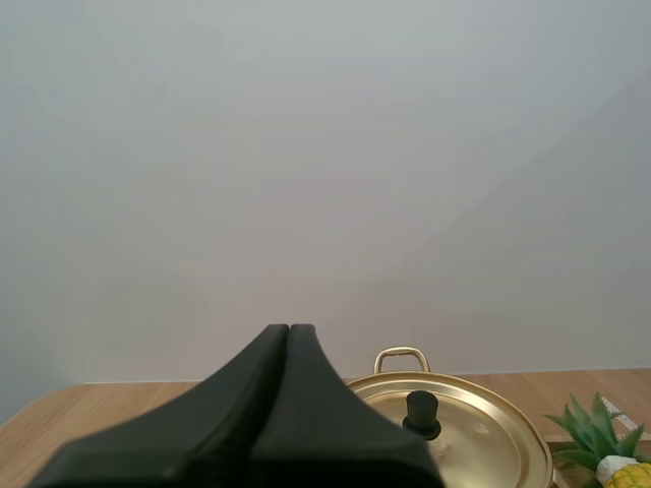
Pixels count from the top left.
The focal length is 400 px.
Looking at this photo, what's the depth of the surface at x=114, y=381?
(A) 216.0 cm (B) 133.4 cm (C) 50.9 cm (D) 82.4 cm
(C)

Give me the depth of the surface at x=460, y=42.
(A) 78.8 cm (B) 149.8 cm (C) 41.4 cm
(C)

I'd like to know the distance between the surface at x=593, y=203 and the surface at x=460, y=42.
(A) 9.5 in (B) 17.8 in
(A)

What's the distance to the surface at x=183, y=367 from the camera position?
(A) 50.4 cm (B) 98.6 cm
(A)

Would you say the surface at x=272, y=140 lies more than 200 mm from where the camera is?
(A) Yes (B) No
(A)

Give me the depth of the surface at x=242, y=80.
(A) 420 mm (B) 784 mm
(A)

